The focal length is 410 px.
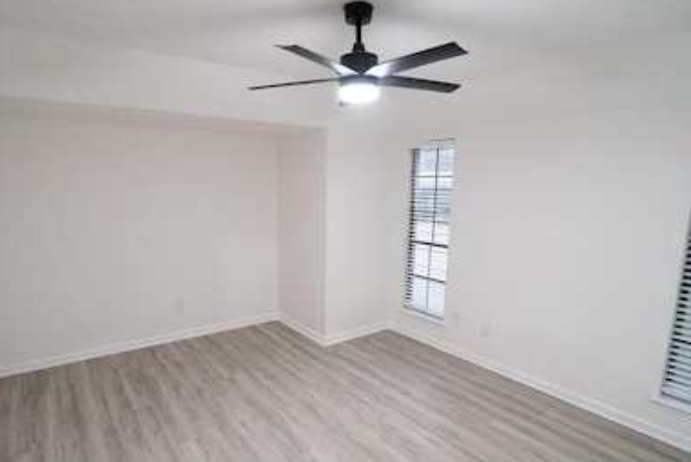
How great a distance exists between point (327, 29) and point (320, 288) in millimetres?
2777

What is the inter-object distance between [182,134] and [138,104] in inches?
52.0

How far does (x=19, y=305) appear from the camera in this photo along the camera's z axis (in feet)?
11.9

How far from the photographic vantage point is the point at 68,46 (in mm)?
2701

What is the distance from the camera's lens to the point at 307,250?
187 inches

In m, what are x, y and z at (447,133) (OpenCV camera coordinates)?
(1.03, -0.98, 4.31)

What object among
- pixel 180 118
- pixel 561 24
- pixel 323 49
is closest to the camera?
pixel 561 24

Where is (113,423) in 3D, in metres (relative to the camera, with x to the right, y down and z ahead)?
(-1.77, 1.47, 2.89)

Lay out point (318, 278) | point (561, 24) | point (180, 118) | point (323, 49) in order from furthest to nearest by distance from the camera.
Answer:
point (318, 278)
point (180, 118)
point (323, 49)
point (561, 24)

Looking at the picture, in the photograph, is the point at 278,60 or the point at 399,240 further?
the point at 399,240

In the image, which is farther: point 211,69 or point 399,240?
point 399,240

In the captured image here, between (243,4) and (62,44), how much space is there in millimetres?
1385

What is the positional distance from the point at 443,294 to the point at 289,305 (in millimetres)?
1931

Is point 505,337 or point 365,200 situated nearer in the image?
point 505,337

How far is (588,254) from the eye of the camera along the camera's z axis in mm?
3332

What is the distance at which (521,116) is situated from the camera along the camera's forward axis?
3711mm

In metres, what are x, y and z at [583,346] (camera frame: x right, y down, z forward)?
(1.95, 0.98, 3.37)

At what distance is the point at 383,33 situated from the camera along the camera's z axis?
8.70 feet

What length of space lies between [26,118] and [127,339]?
232 centimetres

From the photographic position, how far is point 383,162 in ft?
16.0

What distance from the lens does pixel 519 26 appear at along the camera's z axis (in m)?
2.52

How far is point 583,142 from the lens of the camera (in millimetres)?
3347

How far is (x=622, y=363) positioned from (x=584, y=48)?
2309 mm
